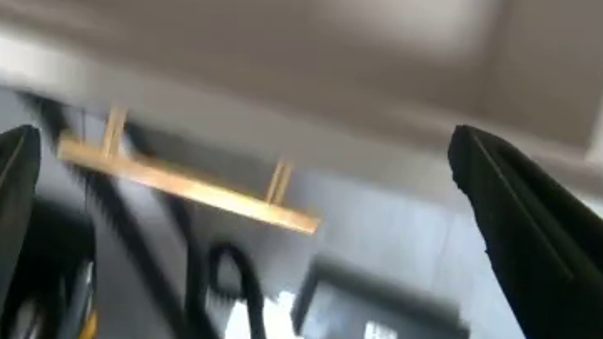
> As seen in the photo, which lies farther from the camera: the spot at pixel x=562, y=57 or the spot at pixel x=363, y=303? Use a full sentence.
Of the spot at pixel x=562, y=57 and the spot at pixel x=363, y=303, the one farther from the camera is the spot at pixel x=363, y=303.
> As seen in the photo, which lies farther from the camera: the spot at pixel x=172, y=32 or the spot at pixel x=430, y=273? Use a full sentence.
Of the spot at pixel x=172, y=32 and the spot at pixel x=430, y=273, the one farther from the camera is the spot at pixel x=430, y=273.
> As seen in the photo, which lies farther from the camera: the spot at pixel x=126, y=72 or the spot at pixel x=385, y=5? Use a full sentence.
Of the spot at pixel x=126, y=72 and the spot at pixel x=385, y=5, the one farther from the camera is the spot at pixel x=385, y=5.
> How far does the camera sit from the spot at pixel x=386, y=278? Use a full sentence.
From the look of it, the spot at pixel x=386, y=278 is 79.7 centimetres from the camera.
